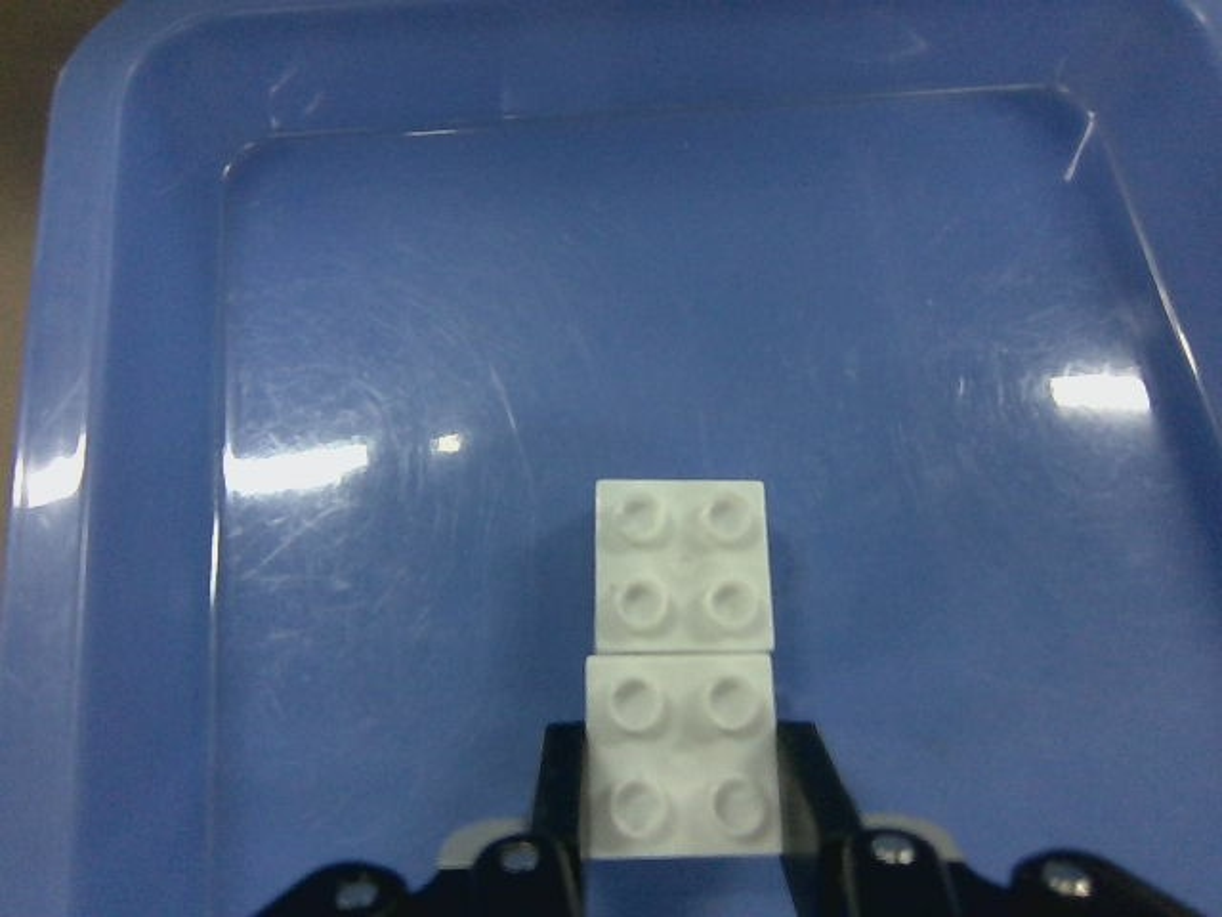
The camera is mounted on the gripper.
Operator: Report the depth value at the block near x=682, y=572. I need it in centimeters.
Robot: I'd estimate 15.9 centimeters.
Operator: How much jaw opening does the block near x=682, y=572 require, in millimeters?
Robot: Roughly 31 millimeters.
